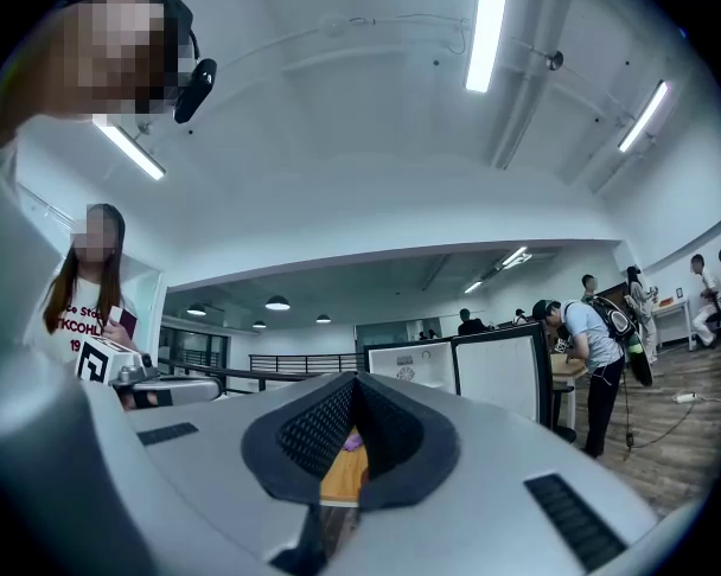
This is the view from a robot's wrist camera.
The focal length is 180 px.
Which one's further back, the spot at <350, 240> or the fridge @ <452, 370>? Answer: The spot at <350, 240>
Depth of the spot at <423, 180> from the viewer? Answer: Roughly 2108 millimetres
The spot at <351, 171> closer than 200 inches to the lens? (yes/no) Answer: Yes
